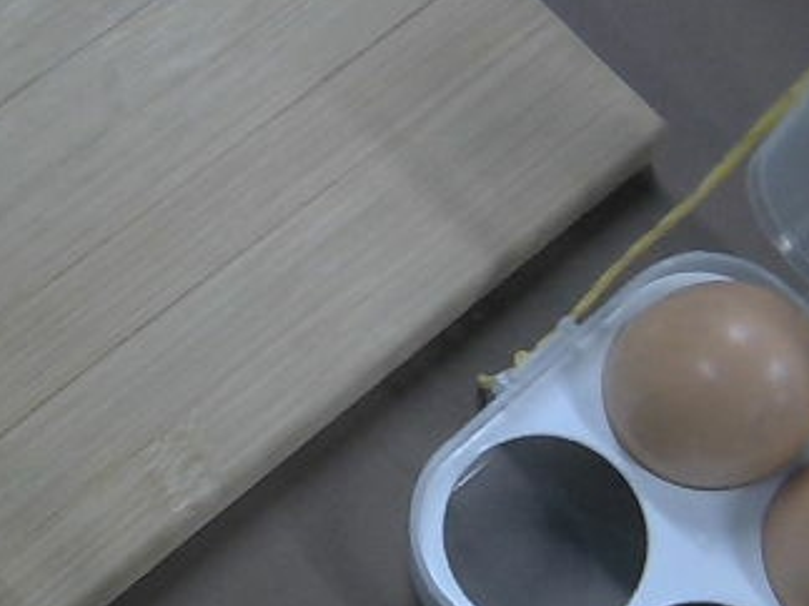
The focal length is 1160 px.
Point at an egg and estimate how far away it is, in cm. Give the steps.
Position in the image: (717, 374)
Edge pixels: (716, 281), (716, 487)
Size in the image = 487 − 281 = 206 px
Actual size ≈ 4.2 cm
Distance from the camera = focal length × actual size / size in the image = 1160 × 4.2 / 206 = 23.7 cm
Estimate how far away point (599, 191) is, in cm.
28.6
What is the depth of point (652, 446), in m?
0.240
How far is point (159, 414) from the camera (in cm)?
26.5
